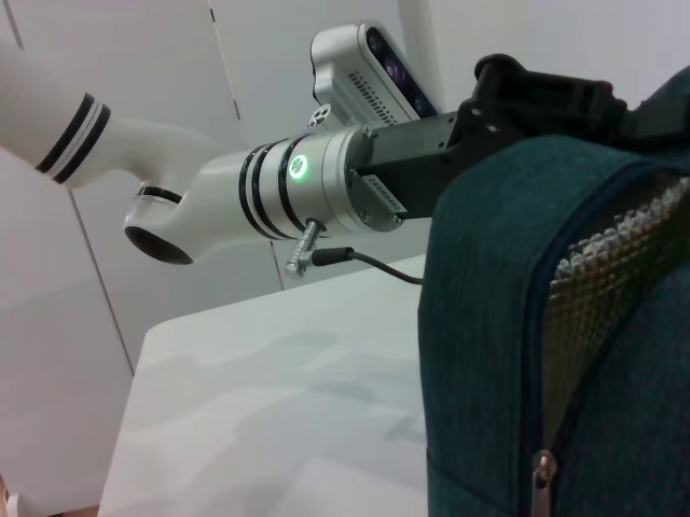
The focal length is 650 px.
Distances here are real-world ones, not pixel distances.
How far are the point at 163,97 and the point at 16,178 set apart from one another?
0.29m

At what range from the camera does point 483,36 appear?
3.220 feet

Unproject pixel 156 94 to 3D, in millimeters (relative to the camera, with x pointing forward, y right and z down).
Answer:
(1208, -359, -307)

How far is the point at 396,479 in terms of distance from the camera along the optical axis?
35.4 centimetres

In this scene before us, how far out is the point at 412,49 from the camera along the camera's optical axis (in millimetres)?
1257

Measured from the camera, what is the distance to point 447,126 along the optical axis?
253 mm

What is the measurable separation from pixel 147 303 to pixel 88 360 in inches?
6.62

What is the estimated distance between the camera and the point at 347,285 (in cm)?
64.7

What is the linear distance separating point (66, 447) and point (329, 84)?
1.29 metres

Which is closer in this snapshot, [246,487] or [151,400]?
[246,487]

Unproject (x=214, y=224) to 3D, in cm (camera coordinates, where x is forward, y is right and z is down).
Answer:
(36.6, -7.7, -2.0)

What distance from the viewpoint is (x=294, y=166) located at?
1.027 feet

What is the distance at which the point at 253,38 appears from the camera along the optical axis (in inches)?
47.50

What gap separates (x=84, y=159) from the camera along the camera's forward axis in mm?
376

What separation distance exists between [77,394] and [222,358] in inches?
36.81

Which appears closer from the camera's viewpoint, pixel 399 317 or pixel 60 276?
pixel 399 317

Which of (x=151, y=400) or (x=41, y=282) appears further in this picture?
(x=41, y=282)
